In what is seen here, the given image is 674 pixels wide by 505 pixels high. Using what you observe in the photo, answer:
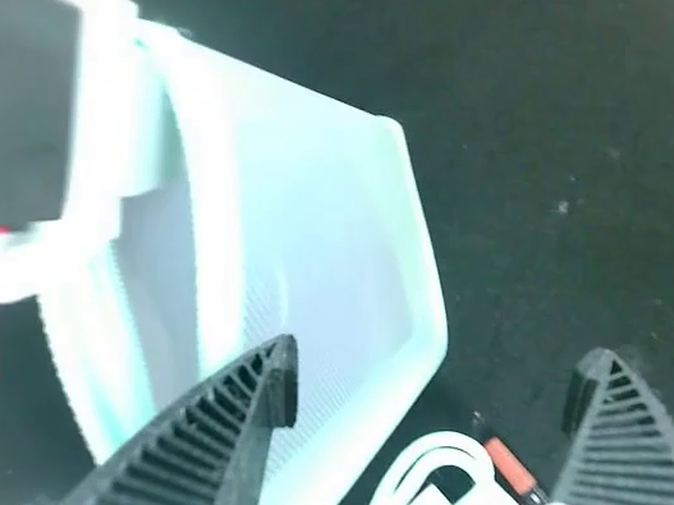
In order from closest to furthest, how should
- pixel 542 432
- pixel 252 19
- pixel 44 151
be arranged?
pixel 44 151, pixel 542 432, pixel 252 19

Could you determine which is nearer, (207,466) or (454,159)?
(207,466)

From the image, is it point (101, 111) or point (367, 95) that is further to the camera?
point (367, 95)

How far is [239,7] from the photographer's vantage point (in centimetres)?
40.9

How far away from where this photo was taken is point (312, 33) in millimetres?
391

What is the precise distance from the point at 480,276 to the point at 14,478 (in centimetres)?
27.8

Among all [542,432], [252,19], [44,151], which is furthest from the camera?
[252,19]

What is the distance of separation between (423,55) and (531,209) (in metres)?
0.120

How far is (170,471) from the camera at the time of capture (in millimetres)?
90

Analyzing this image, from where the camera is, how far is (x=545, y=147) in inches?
13.66

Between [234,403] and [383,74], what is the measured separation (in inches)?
12.07

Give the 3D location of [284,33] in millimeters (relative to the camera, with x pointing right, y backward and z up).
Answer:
(-36, -394, 148)

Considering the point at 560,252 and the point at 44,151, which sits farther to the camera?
the point at 560,252

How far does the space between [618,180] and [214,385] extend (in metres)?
0.297

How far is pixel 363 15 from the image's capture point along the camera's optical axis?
1.274 ft

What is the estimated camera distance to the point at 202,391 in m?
0.107

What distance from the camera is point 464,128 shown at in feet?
1.178

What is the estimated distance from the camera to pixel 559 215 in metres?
0.339

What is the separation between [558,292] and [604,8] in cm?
17.6

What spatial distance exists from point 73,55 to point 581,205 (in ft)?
1.040

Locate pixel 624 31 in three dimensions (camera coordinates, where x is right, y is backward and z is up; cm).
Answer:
(17.0, -35.1, 13.1)

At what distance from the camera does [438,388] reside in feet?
1.011

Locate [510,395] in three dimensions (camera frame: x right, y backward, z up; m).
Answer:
(0.089, -0.302, -0.074)
